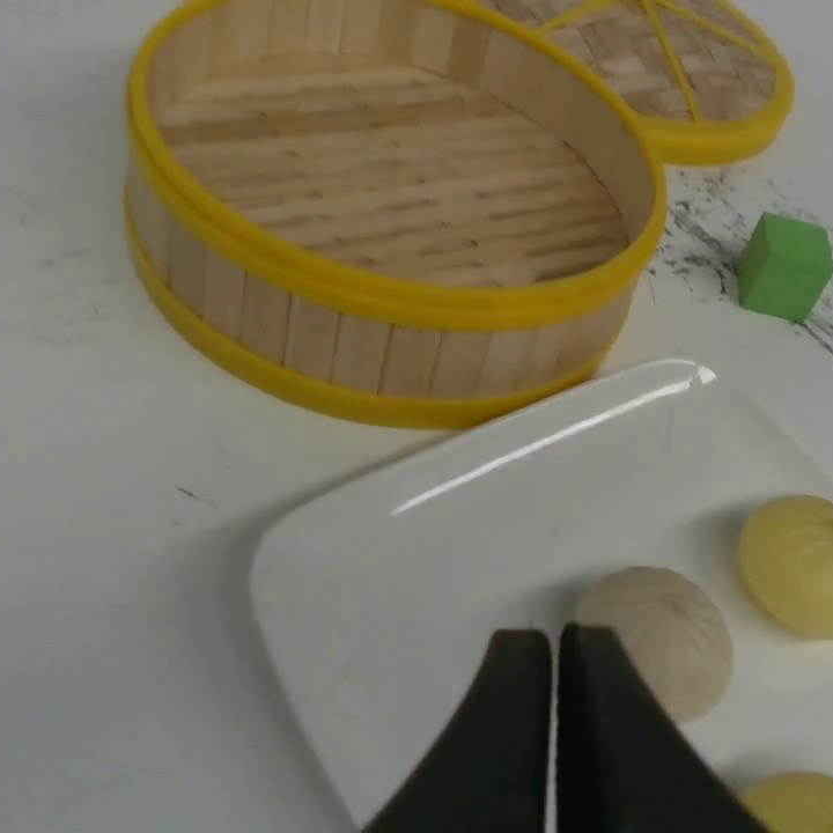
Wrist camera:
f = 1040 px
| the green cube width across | 4.3cm |
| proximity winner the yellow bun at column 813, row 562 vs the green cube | The yellow bun |
